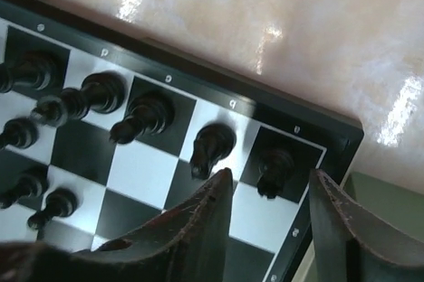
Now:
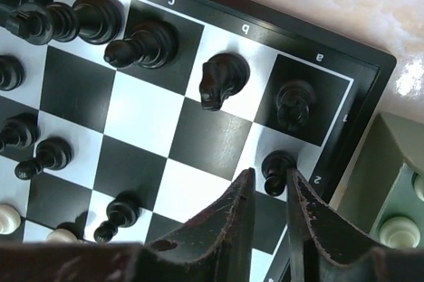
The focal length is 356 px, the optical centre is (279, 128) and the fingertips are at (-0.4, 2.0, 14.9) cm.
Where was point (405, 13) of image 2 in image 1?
[373, 89]
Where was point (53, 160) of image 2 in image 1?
[61, 210]
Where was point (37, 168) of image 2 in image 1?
[47, 219]
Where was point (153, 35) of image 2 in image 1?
[152, 109]
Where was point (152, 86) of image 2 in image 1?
[150, 148]
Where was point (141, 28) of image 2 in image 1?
[141, 103]
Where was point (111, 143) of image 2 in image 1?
[113, 195]
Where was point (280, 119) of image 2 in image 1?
[262, 181]
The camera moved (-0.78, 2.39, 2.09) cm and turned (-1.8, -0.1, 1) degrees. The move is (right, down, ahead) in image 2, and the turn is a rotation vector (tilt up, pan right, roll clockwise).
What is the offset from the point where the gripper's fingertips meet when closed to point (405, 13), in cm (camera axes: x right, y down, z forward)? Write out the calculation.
Match in image 1: (373, 89)
Lens distortion: small
Corrected for the turn = (373, 89) rotated by (1.8, 0.1, -1) degrees = (373, 76)
Disparity in y = 76 - 13 = 63 px
Pixels from centre = 76 - 128 = -52 px
Depth = (focal length · move down - pixels from centre · move ahead) / disparity = (356 · 2.39 - (-52) · 2.09) / 63 = (850.84 - (-108.68)) / 63 = 959.52 / 63 = 15.2 cm
Right of the camera = (x - centre x) · depth / focal length = (405 - 279) · 15.2 / 356 = 5.4 cm
Down from the camera = (y - centre y) · depth / focal length = (13 - 128) · 15.2 / 356 = -4.9 cm
Offset = (right, down, depth) - fingertips = (5.4, -4.9, 15.2) - (-0.4, 2.0, 14.9) = (5.8, -6.9, 0.3) cm
If I closed now, would that point be between the fingertips? no
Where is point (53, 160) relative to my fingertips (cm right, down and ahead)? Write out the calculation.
Match in image 1: (61, 210)
Lens distortion: small
Corrected for the turn = (61, 210) rotated by (1.8, 0.1, -1) degrees = (65, 202)
Disparity in y = 202 - 160 = 42 px
Pixels from centre = 202 - 128 = 74 px
Depth = (focal length · move down - pixels from centre · move ahead) / disparity = (356 · 2.39 - 74 · 2.09) / 42 = (850.84 - 154.66) / 42 = 696.18 / 42 = 16.6 cm
Right of the camera ≈ -10.7 cm
Down from the camera ≈ 1.5 cm
Offset = (right, down, depth) - fingertips = (-10.7, 1.5, 16.6) - (-0.4, 2.0, 14.9) = (-10.3, -0.5, 1.7) cm
If I closed now, would that point be between the fingertips? no
